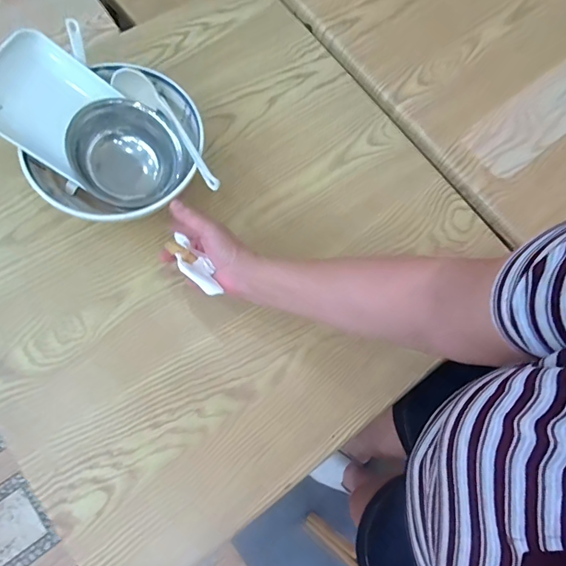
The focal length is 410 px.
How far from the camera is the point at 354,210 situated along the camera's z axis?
605mm

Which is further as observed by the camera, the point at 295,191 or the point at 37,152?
the point at 295,191

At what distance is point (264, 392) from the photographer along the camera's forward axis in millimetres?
515

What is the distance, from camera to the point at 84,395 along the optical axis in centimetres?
48.4

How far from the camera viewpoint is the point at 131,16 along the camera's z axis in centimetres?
107.6

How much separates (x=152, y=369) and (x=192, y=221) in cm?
19.5

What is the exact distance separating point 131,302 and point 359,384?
31.3 centimetres

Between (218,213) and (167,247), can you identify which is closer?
(167,247)

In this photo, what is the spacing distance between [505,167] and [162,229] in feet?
1.668

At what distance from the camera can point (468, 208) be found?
0.637 meters

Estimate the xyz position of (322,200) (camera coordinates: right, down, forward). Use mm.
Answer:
(55, -115, 609)

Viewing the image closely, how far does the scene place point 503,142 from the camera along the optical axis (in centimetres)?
65.8

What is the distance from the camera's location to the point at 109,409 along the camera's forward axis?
0.486 meters

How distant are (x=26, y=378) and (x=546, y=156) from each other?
794 millimetres

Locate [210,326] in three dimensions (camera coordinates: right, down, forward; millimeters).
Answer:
(-96, 59, 532)

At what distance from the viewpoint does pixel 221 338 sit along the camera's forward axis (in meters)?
0.529

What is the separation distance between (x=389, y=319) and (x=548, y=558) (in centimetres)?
21.6

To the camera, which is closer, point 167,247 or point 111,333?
point 167,247

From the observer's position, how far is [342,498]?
1092 mm

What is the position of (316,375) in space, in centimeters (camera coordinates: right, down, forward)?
(4.3, 12.2, 53.0)

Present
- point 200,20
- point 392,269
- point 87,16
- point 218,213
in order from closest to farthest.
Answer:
point 392,269 < point 218,213 < point 200,20 < point 87,16

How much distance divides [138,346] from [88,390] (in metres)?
0.080

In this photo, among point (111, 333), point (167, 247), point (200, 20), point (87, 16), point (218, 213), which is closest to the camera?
point (167, 247)
